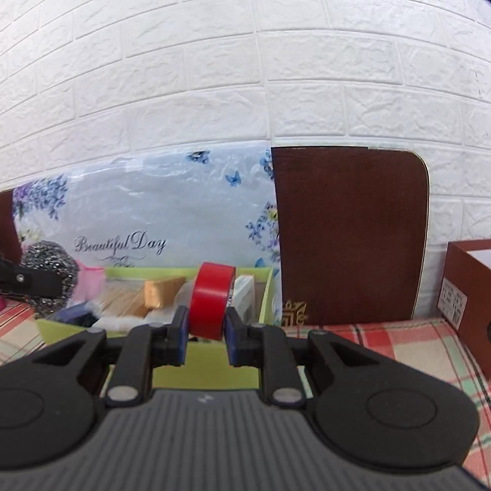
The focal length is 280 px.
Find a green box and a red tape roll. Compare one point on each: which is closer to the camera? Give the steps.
Green box: pixel (207, 369), depth ≈ 24.0 cm
Red tape roll: pixel (213, 289), depth ≈ 12.5 cm
Comparison: 12.5 < 24.0
Closer: red tape roll
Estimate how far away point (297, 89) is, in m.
0.309
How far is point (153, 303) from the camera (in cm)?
31.9
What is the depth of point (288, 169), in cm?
32.6
